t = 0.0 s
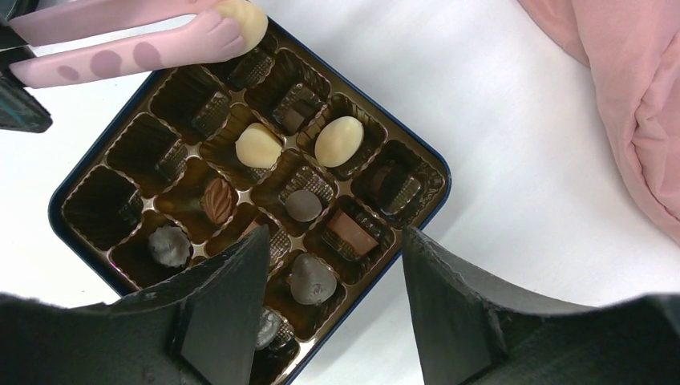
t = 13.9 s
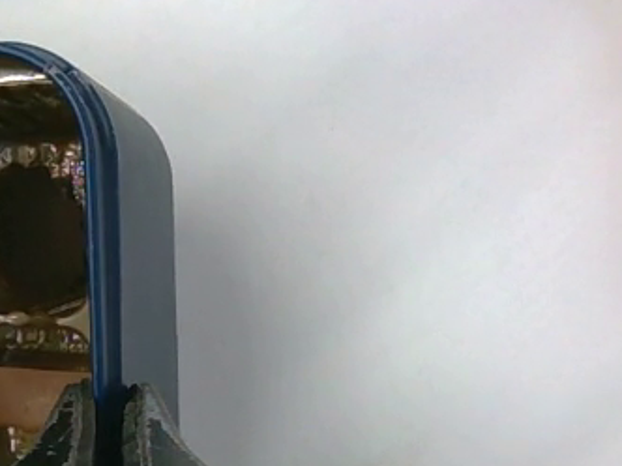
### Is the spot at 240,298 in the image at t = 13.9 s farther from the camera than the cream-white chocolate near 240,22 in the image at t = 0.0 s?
yes

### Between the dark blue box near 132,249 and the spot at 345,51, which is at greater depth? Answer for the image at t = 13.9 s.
spot at 345,51

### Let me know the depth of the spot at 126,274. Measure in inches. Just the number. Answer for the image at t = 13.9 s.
5.5

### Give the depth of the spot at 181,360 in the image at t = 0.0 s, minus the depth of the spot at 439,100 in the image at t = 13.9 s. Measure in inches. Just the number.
-8.6

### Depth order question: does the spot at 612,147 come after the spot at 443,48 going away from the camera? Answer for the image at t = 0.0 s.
no

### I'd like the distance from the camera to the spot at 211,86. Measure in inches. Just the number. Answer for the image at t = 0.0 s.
9.8

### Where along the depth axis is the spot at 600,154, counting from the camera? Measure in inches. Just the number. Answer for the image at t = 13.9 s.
11.5

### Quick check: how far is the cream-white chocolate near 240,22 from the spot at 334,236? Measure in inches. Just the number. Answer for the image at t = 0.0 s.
5.3

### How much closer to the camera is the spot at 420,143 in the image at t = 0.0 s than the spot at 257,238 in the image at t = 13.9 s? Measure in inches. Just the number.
2.8

